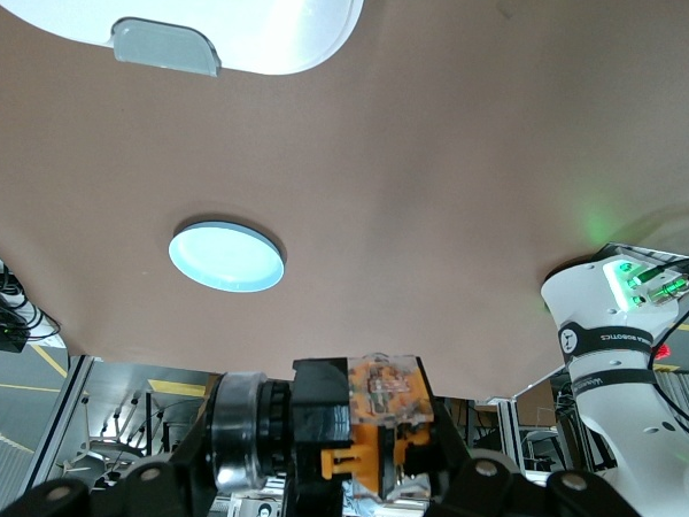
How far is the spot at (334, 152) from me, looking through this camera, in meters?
0.544

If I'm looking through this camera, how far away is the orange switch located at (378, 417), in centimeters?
12.4

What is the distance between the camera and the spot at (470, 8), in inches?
15.6

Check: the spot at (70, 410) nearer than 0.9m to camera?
no

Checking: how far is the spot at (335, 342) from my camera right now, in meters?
1.002

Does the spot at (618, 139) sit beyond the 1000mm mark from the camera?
no

